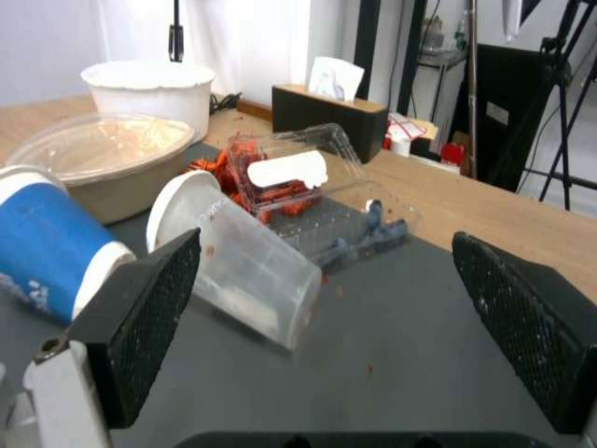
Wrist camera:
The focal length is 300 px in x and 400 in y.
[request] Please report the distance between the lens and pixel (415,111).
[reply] 155.5 centimetres.
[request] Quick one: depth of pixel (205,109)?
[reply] 58.1 centimetres.
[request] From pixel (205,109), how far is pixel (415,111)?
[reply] 127.5 centimetres.
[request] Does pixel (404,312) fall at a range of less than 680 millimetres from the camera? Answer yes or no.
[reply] Yes.
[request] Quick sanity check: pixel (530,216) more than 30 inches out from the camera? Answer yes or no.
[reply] No.
